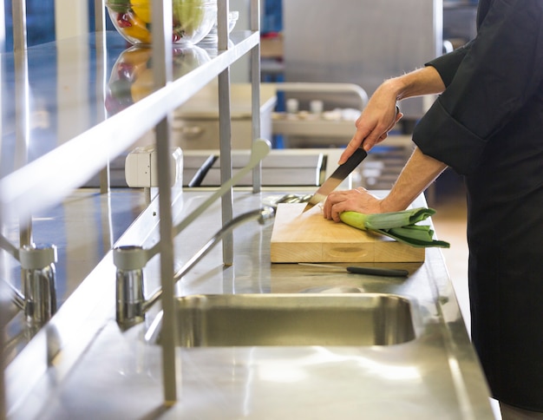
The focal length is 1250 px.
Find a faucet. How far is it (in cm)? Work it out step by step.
Pixel: (139, 259)
Opposite edges: (116, 297), (267, 206)
Size in pixels = sqrt((267 - 116)^2 + (297 - 206)^2) = 176 px
Actual size ≈ 28.3 cm
Distance from the camera = focal length * actual size / size in pixels = 1250 * 28.3 / 176 = 201.0 cm
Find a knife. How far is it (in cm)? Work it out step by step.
Pixel: (363, 270)
Opposite edges: (298, 264), (408, 274)
Size in pixels = sqrt((408 - 298)^2 + (274 - 264)^2) = 110 px
Actual size ≈ 20.7 cm
Distance from the camera = focal length * actual size / size in pixels = 1250 * 20.7 / 110 = 235.2 cm
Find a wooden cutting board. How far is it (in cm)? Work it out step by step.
Pixel: (331, 239)
Opposite edges: (272, 231), (423, 257)
Size in pixels = sqrt((423 - 272)^2 + (257 - 231)^2) = 153 px
Actual size ≈ 29.8 cm
Distance from the camera = focal length * actual size / size in pixels = 1250 * 29.8 / 153 = 243.5 cm
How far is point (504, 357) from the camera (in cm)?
241.2
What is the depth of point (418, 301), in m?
2.19
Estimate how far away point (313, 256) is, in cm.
242.1
